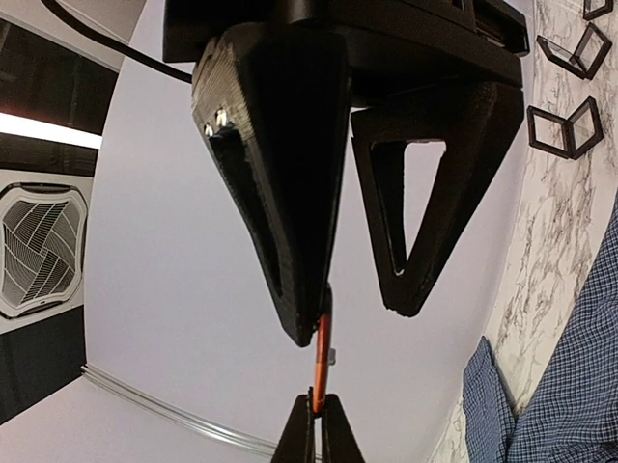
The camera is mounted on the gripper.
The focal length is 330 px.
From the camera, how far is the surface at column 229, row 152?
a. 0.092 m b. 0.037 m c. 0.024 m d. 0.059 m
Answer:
a. 0.092 m
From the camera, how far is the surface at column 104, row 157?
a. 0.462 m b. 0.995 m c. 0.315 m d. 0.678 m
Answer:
d. 0.678 m
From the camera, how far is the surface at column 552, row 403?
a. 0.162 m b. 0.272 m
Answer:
b. 0.272 m
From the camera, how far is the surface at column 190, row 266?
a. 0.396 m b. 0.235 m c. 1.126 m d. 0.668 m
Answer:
d. 0.668 m
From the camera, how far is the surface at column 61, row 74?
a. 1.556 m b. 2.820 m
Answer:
a. 1.556 m
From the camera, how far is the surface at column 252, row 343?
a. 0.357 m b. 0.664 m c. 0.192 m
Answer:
b. 0.664 m
